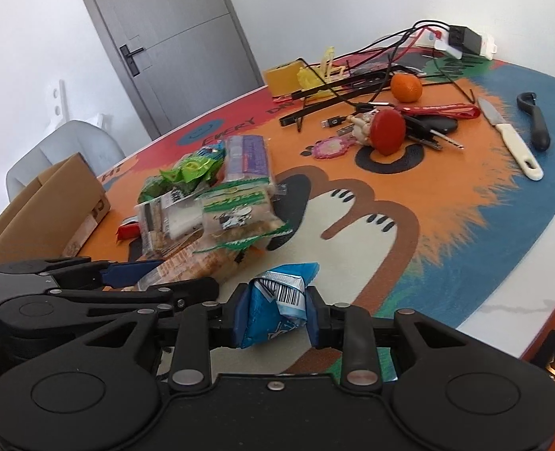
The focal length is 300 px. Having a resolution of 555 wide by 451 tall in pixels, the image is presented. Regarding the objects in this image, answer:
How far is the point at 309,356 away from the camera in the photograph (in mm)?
147

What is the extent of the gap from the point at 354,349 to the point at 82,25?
2191 millimetres

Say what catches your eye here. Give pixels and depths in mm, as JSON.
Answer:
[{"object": "open cardboard box", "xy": [41, 213], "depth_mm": 273}, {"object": "blue snack packet", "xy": [275, 304], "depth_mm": 132}]

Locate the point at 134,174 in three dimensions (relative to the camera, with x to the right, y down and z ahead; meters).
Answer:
(-0.254, -0.089, 0.479)

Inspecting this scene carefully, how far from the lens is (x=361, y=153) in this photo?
27.8cm

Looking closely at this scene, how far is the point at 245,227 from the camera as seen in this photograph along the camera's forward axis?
0.192 m

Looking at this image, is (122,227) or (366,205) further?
(122,227)

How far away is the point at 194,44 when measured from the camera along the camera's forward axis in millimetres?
1655

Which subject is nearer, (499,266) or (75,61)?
(499,266)

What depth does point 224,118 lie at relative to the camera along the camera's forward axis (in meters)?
0.528

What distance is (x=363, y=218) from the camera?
0.694 feet

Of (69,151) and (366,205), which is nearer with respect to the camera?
(366,205)

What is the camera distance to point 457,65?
1.326ft

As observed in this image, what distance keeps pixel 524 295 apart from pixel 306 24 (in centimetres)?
122.5

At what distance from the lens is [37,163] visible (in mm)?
806

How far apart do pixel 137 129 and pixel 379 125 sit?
1.958 meters

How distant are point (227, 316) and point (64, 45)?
2.164 metres

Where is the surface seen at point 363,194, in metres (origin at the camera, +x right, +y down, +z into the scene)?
(0.069, -0.025, 0.232)
